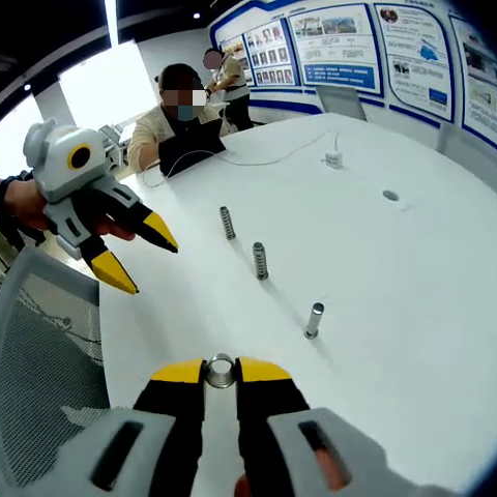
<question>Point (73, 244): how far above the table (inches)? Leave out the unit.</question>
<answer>6.3</answer>
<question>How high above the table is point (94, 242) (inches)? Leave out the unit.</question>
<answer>5.9</answer>
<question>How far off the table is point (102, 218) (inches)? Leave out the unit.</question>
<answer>5.6</answer>
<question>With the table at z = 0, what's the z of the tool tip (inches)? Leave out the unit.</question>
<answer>4.2</answer>
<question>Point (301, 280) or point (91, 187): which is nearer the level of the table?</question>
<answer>point (301, 280)</answer>
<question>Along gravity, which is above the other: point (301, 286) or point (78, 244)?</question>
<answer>point (78, 244)</answer>
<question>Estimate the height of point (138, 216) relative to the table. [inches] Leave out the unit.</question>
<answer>5.4</answer>
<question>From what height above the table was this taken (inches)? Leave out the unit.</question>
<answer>9.3</answer>
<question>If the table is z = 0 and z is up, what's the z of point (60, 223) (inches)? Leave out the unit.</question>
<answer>7.0</answer>
